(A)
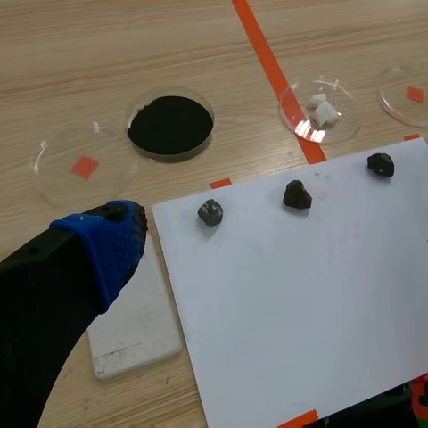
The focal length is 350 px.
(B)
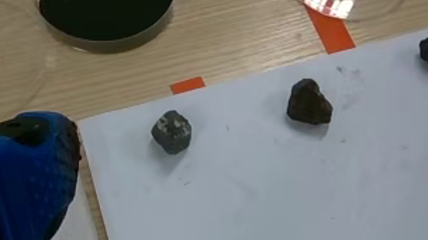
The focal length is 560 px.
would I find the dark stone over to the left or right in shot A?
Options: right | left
right
